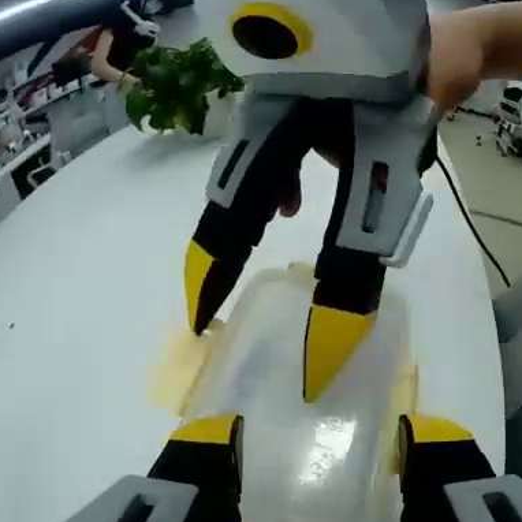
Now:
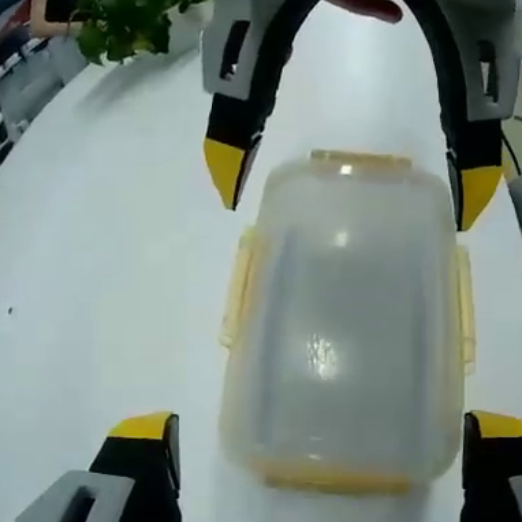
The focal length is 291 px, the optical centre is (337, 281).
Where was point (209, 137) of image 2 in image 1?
[194, 239]
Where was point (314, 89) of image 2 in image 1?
[322, 196]
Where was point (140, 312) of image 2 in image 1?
[128, 366]
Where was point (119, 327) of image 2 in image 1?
[107, 373]
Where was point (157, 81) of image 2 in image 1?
[189, 158]
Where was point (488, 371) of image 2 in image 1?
hidden
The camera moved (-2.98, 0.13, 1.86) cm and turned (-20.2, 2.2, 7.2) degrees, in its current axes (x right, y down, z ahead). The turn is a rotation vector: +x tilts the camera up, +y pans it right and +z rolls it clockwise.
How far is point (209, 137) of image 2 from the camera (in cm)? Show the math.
Match in image 1: (194, 239)
Lens distortion: too large to triangulate
Depth ≈ 11.0 cm
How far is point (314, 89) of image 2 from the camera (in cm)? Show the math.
Match in image 1: (322, 196)
Lens distortion: too large to triangulate
Depth ≈ 30.9 cm
